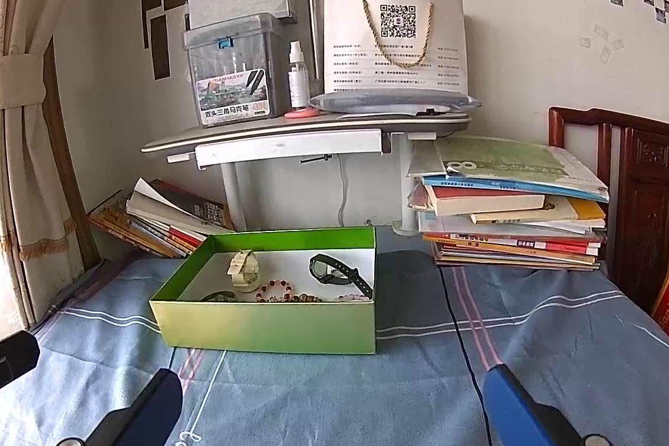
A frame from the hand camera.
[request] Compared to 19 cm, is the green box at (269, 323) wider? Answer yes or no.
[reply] Yes.
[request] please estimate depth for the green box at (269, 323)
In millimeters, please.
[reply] Around 399 mm.
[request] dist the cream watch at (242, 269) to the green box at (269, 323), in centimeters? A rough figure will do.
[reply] Around 15 cm.
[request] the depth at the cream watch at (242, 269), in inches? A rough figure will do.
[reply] Around 20 in.
